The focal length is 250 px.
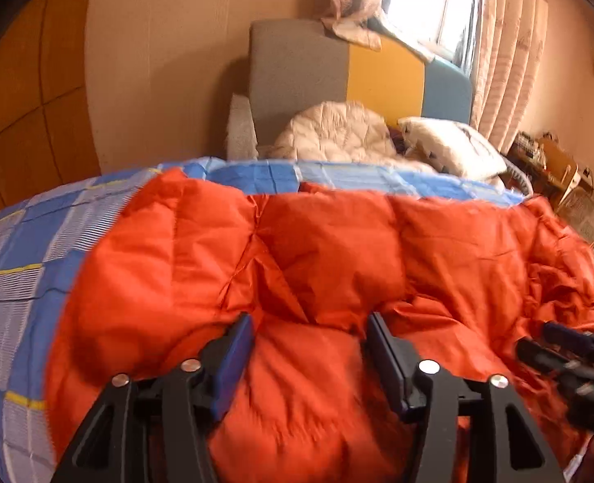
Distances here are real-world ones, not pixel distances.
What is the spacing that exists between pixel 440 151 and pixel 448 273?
2.477 ft

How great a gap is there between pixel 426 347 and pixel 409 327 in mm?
13

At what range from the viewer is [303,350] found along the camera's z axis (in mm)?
95

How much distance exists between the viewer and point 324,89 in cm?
82.5

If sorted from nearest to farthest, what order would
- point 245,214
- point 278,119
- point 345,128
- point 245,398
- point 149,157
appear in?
point 245,398, point 245,214, point 345,128, point 278,119, point 149,157

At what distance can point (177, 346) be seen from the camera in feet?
0.29

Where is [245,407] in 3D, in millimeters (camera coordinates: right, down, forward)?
(-18, 55, 70)

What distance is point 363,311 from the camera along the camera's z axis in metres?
0.11

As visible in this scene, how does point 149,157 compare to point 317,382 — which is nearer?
point 317,382

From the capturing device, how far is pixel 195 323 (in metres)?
0.09

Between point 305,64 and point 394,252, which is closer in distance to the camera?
point 394,252

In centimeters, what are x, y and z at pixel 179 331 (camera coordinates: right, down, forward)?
(-4.8, 3.5, 8.9)

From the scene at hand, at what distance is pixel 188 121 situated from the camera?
108.8 cm

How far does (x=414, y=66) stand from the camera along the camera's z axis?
82.2 centimetres

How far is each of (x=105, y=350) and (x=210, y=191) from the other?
0.10 m

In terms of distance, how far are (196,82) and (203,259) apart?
1.24 m

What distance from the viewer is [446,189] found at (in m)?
0.38

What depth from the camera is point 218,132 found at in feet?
3.81

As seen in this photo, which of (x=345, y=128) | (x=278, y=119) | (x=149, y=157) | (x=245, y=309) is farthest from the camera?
(x=149, y=157)

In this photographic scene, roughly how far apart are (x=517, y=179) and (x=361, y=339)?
1.23 metres

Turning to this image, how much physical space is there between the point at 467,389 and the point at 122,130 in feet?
5.00

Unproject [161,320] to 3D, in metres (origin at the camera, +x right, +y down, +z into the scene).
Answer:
(-0.055, 0.031, 0.087)

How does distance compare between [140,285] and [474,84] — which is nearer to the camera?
[140,285]
